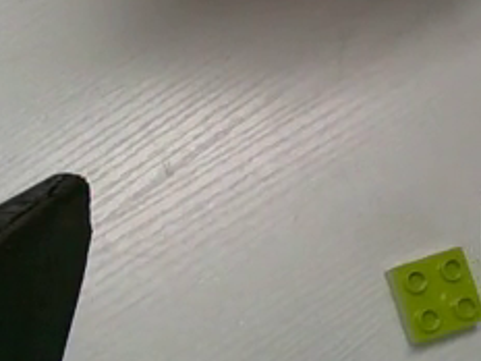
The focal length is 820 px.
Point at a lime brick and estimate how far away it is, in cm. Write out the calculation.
Position in the image: (436, 293)
Opposite edges: (423, 258), (449, 335)
Span in pixels = √((449 - 423)² + (335 - 258)²) = 81 px
True span ≈ 3.2 cm
Depth = focal length · true span / span in pixels = 820 · 3.2 / 81 = 32.4 cm
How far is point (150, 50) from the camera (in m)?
0.371
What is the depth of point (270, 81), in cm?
37.1
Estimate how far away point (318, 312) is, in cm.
34.6
